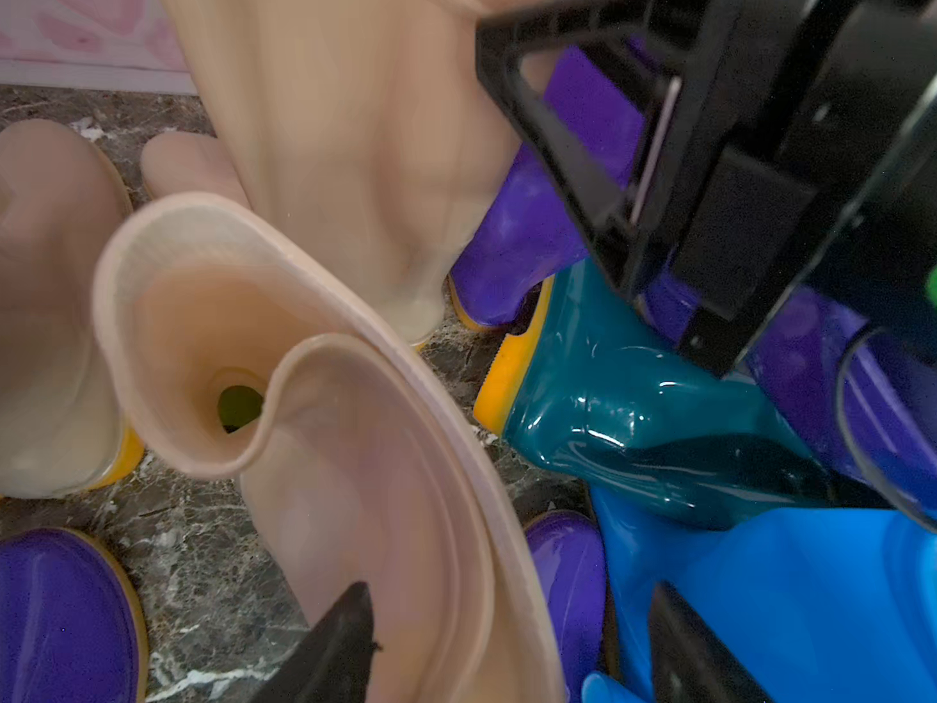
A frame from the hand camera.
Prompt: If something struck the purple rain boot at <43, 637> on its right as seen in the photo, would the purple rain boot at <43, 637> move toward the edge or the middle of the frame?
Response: the edge

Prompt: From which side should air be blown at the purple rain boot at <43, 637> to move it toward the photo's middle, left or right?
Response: left

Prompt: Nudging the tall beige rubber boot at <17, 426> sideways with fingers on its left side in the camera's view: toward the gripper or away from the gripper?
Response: toward the gripper

